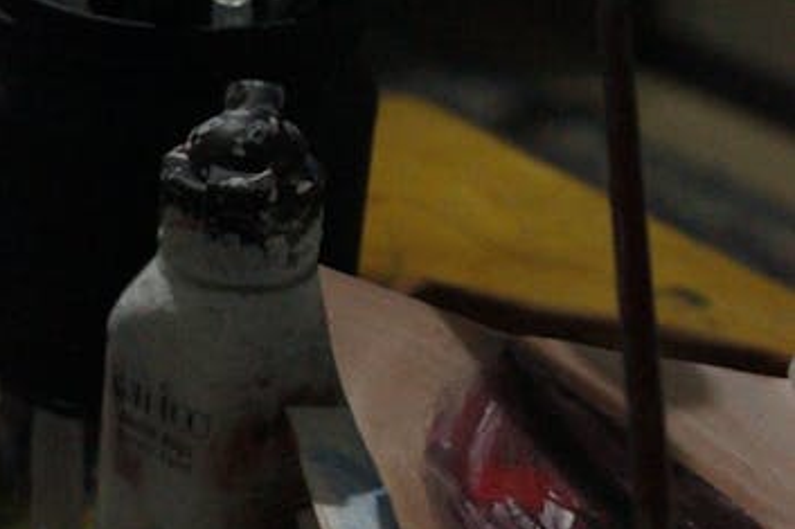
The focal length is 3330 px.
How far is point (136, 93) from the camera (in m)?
0.69
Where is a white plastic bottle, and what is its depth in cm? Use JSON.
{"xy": [208, 446], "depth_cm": 67.5}
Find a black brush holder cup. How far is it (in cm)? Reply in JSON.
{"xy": [106, 151], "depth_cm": 69.8}
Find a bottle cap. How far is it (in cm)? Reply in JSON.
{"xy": [246, 167], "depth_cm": 65.3}
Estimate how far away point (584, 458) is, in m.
0.67
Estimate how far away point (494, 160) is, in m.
0.95
